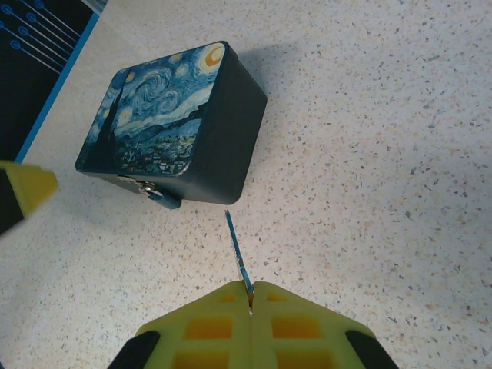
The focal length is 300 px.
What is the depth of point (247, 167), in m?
0.287
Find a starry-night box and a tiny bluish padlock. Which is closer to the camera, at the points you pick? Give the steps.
Starry-night box: at (166, 116), depth ≈ 26.0 cm
Tiny bluish padlock: at (166, 199), depth ≈ 30.1 cm
Compare the depths: 26.0 < 30.1
Closer: starry-night box
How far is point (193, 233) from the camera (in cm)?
29.6
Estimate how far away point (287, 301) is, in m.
0.077
